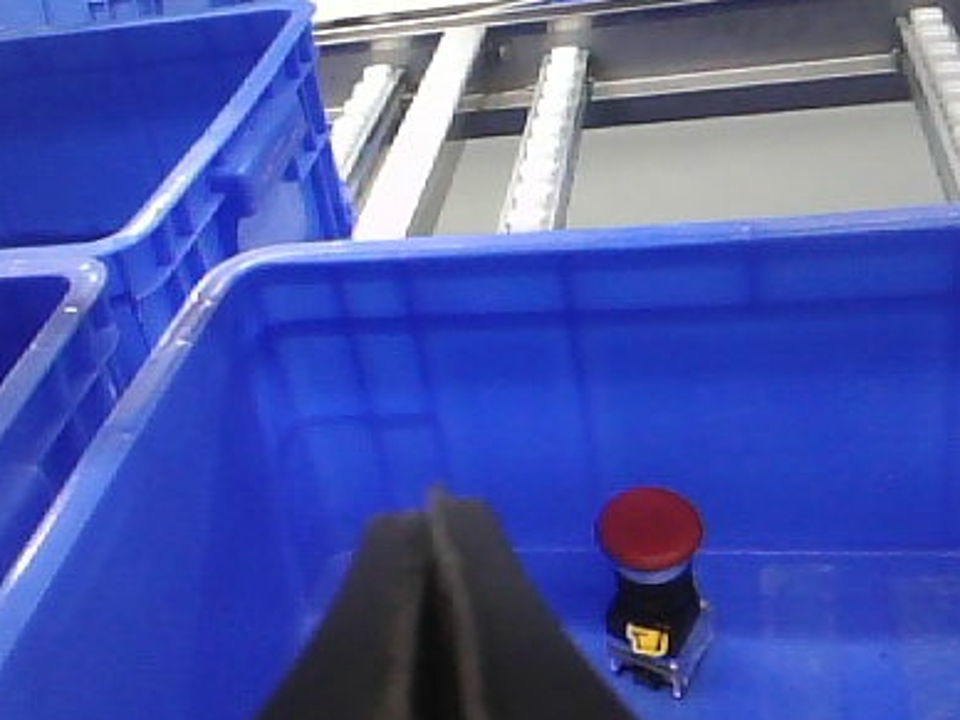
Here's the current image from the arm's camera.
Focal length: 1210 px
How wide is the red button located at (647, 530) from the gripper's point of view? 37 millimetres
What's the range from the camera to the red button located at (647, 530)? 439 millimetres
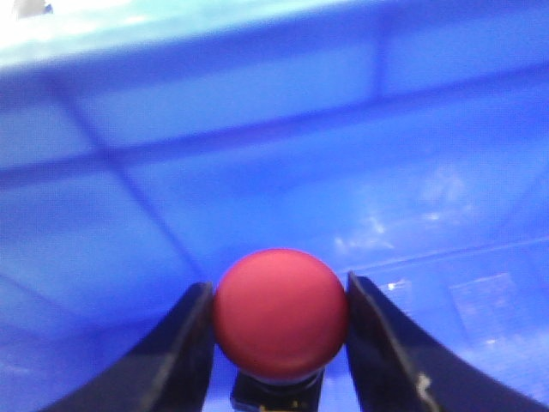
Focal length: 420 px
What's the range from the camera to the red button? 100 millimetres
